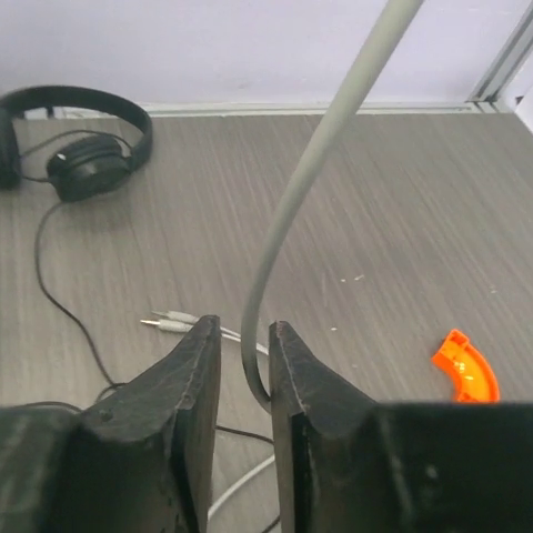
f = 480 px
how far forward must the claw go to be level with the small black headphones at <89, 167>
~24.0 cm
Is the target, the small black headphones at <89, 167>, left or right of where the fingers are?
left
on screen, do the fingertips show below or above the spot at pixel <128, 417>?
above
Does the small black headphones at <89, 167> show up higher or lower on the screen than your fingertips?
higher
